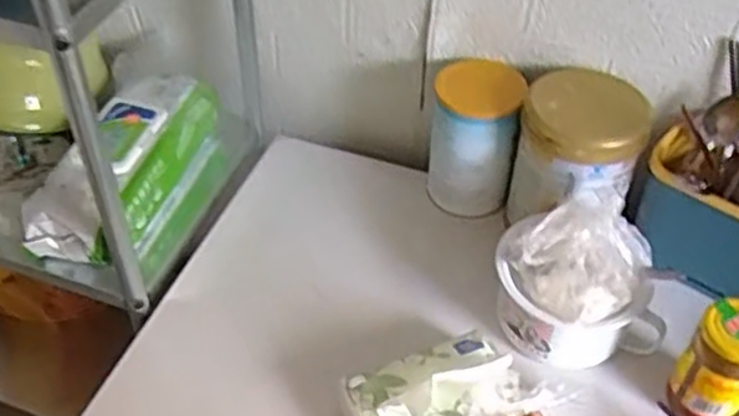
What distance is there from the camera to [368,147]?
1.074 meters

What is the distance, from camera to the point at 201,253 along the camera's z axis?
91.0 centimetres

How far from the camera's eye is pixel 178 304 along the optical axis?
0.865m

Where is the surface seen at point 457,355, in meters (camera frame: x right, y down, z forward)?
(0.083, 0.140, 0.764)

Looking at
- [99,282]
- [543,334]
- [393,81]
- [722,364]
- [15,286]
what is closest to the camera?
[722,364]

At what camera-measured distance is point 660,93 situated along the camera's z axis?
0.863 m

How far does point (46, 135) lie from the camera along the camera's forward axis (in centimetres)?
92.8

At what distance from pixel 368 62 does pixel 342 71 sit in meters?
0.044

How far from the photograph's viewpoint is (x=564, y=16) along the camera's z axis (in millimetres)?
850

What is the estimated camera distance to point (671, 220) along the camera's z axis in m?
0.871

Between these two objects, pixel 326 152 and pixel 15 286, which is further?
pixel 15 286

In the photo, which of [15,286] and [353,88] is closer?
[353,88]

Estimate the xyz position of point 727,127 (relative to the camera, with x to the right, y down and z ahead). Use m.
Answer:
(0.350, -0.079, 0.808)

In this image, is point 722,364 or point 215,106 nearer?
point 722,364

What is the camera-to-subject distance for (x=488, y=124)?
0.860 meters

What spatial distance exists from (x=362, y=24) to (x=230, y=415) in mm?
464

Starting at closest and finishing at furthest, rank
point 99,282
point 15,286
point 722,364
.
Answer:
point 722,364
point 99,282
point 15,286

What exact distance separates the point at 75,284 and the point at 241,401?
0.235 metres

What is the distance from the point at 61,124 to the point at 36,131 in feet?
0.094

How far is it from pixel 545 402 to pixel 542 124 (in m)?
0.273

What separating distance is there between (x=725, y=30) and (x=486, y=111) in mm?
238

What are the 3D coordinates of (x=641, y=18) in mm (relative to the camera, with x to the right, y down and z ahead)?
(270, -189, 822)

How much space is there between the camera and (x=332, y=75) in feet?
3.354
